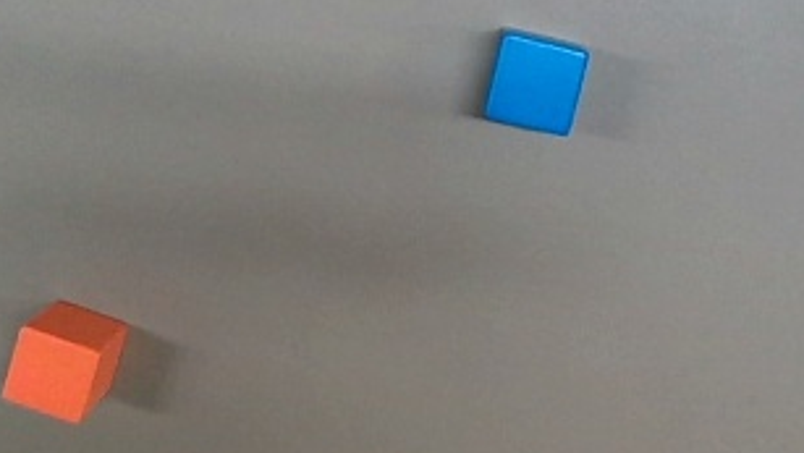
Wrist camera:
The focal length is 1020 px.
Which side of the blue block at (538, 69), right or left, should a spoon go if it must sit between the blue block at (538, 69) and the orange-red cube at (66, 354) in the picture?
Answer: left
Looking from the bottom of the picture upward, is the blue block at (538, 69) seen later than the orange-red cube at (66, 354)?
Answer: yes
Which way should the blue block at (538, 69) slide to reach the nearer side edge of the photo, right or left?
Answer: right
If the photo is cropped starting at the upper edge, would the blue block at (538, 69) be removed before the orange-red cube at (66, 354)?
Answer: yes
